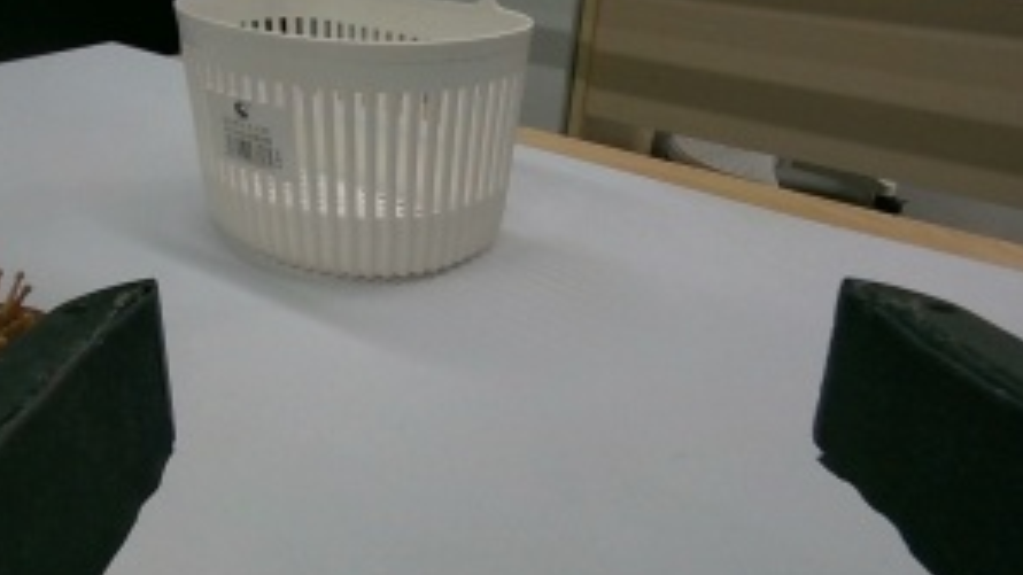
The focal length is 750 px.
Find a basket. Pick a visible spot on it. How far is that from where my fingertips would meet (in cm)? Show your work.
Where the fingertips would meet: pixel (487, 308), depth: about 11.2 cm
Basket: pixel (353, 77), depth: about 26.8 cm
Forward = object depth - fingertip depth = 26.8 - 11.2 = 15.6 cm
Right of the fingertips: about -3.6 cm
Down from the fingertips: about -7.4 cm
Distance = sqrt(forward^2 + right^2 + down^2) = sqrt(15.6^2 + (-3.6)^2 + (-7.4)^2) = 17.6 cm
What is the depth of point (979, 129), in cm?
118.2
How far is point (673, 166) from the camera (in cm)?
52.1
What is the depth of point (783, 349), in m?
0.282
